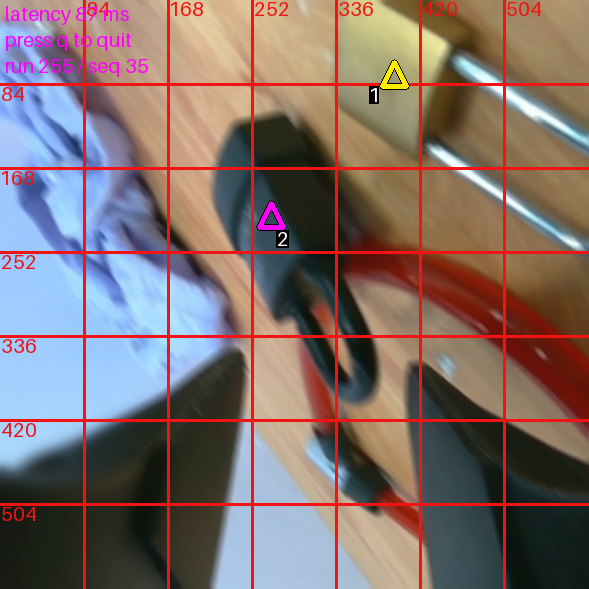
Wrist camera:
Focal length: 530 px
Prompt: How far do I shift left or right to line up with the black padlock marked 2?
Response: Left: 1.7 centimetres

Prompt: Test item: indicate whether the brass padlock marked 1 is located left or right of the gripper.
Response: Right

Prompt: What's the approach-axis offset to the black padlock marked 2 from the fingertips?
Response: 3.7 centimetres

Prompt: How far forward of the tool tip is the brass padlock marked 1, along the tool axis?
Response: 2.1 centimetres

